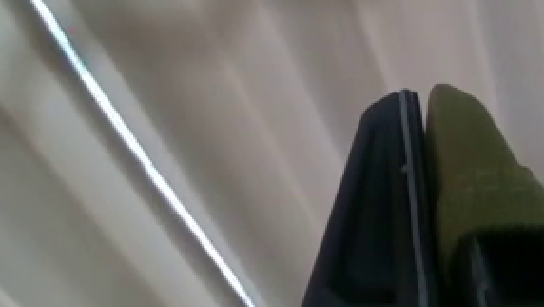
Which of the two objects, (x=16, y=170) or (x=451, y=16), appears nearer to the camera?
(x=451, y=16)

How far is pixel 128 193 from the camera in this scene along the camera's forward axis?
71.0 cm

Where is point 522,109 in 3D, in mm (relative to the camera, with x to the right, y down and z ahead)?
(297, -53, 704)

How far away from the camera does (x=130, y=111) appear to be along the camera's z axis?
25.18 inches

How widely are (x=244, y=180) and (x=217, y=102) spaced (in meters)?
0.10

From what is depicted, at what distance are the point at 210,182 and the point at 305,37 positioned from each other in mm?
202

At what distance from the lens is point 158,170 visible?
2.282 ft

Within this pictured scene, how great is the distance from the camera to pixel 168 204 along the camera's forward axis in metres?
0.73

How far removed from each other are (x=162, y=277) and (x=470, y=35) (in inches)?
19.41

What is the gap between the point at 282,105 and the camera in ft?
2.25

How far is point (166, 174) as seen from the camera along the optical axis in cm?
69.8

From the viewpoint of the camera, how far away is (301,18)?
0.62m

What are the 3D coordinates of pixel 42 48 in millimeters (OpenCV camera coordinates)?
(-201, -95, 595)

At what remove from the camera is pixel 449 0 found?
0.61m

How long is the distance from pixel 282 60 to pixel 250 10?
0.194ft

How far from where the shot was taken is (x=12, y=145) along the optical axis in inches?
28.36

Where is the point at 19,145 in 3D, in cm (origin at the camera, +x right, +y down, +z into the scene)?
(-26.8, -1.0, 72.6)

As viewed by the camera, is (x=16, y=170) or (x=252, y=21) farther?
(x=16, y=170)

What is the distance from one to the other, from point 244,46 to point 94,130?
17.0 centimetres

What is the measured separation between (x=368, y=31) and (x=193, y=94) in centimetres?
20.1
